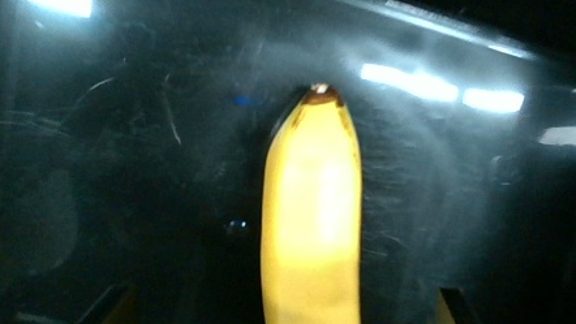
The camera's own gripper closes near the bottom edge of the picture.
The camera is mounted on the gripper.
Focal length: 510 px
Euclidean distance to the curved yellow banana from fingertips:
5 cm.
